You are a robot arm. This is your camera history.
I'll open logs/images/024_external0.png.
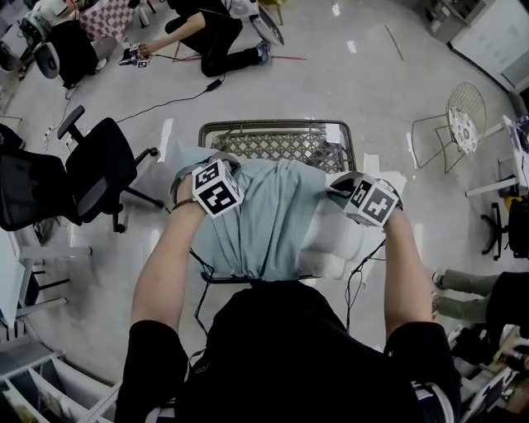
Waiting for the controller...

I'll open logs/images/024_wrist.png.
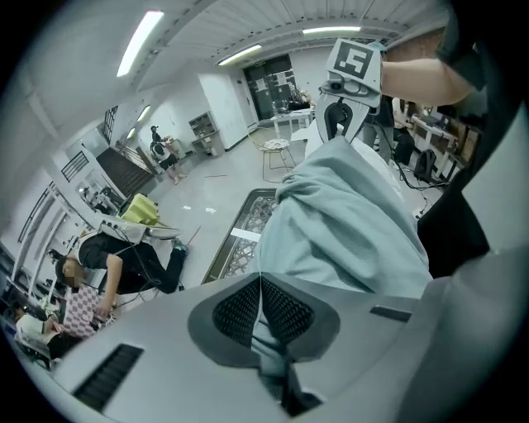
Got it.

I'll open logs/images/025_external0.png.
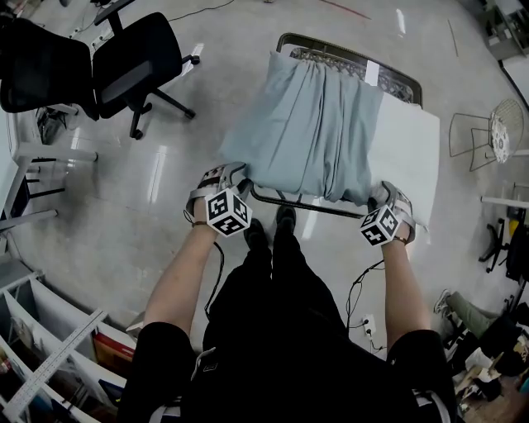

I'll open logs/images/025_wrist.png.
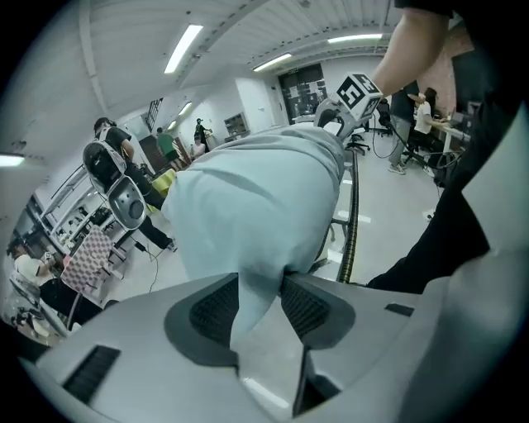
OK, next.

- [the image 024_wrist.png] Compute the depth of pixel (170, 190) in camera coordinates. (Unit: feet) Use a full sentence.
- Pixel (170, 190) lies at roughly 9.4 ft from the camera.
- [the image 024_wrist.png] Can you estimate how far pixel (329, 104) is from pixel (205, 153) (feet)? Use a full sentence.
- A straight line from pixel (205, 153) to pixel (329, 104) would be 14.5 ft long.
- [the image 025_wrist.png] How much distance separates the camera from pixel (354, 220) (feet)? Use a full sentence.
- The estimated depth of pixel (354, 220) from the camera is 0.7 ft.
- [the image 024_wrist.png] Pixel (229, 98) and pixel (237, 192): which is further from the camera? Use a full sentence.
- Of pixel (229, 98) and pixel (237, 192), the more remote from the camera is pixel (229, 98).
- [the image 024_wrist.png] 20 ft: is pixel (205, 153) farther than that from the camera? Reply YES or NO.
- NO.
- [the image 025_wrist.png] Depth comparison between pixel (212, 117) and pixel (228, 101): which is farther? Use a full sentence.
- For pixel (212, 117) versus pixel (228, 101), the deeper object is pixel (212, 117).
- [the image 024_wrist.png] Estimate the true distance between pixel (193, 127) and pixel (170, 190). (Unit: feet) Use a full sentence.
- A straight line from pixel (193, 127) to pixel (170, 190) would be 6.9 ft long.
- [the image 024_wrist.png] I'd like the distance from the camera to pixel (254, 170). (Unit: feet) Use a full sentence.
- The z-distance from the camera to pixel (254, 170) is 7.3 ft.
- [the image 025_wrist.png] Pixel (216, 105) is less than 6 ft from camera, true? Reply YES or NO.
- NO.
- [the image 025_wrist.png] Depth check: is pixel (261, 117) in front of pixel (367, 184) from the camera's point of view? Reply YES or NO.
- NO.
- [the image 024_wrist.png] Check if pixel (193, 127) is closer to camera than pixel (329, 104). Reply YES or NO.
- NO.
